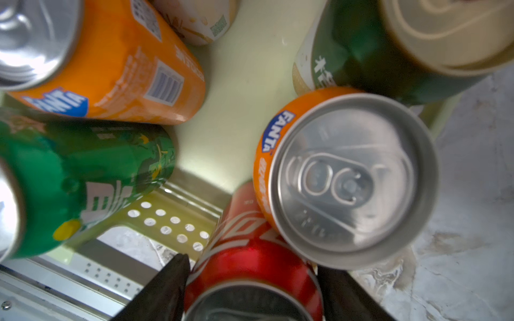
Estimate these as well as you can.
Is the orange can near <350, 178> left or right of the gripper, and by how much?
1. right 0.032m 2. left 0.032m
1.
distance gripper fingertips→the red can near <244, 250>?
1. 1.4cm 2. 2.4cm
2.
